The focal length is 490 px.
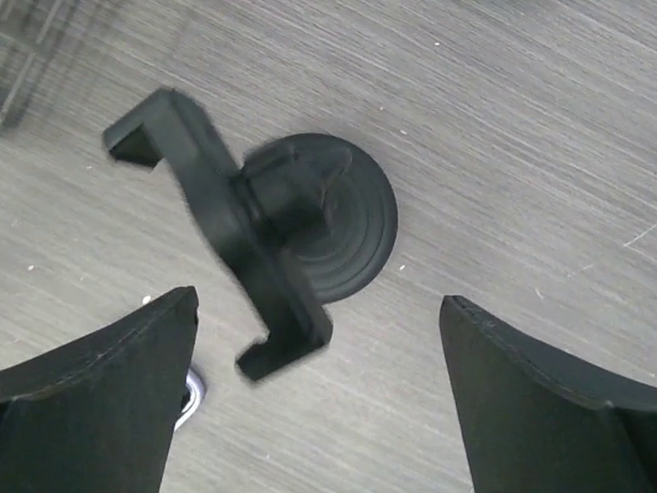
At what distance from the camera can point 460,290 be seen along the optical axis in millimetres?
328

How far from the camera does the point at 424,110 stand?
1.066 ft

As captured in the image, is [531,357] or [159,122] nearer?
[531,357]

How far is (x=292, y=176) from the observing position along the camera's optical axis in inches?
4.66

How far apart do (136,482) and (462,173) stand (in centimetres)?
27.8

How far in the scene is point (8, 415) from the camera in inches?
2.44

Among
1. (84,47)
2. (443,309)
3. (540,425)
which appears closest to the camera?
(540,425)

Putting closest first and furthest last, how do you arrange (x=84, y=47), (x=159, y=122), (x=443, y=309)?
(x=159, y=122)
(x=443, y=309)
(x=84, y=47)

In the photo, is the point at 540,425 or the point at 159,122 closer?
the point at 540,425

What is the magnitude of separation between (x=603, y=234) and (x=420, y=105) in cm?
15.3

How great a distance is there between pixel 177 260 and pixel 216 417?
0.358ft

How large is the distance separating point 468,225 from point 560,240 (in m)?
0.064

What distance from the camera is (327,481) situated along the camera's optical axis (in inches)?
12.92

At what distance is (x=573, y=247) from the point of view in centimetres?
33.0

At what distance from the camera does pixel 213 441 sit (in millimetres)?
325

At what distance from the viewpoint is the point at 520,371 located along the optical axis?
3.53 inches

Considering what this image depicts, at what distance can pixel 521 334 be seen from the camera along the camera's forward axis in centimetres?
10.6

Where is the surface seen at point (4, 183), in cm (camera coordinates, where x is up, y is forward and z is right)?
(4.2, 31.8, -21.6)

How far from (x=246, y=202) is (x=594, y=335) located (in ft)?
1.001

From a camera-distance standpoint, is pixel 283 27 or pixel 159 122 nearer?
pixel 159 122

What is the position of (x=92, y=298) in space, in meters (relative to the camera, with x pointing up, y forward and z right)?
(-0.035, 0.321, -0.158)

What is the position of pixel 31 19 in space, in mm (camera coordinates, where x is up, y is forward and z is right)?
(150, 315, -197)

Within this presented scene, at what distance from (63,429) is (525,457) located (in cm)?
7.9
